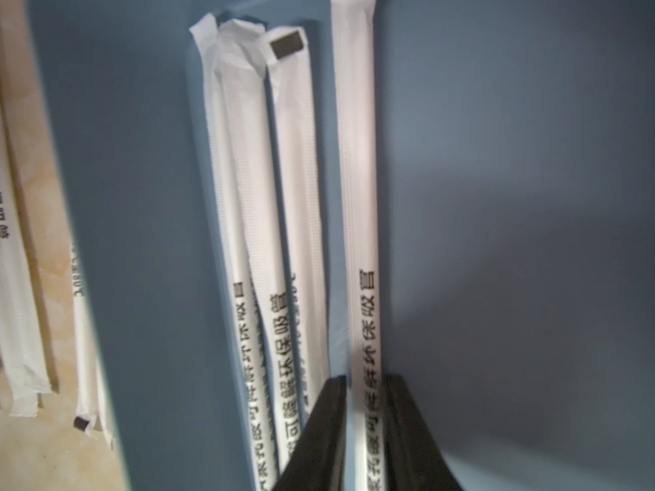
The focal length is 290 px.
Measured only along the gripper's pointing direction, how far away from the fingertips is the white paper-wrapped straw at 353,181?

Close to 2.9 cm.

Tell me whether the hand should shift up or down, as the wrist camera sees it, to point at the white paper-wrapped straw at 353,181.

Up, as the camera sees it.

